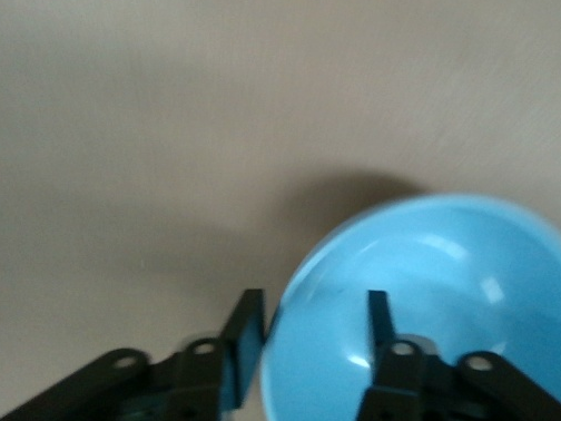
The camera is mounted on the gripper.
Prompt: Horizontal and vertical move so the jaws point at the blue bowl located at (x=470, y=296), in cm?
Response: right 6.7 cm, up 0.4 cm

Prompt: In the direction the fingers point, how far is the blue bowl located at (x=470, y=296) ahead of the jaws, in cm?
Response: 2.4 cm

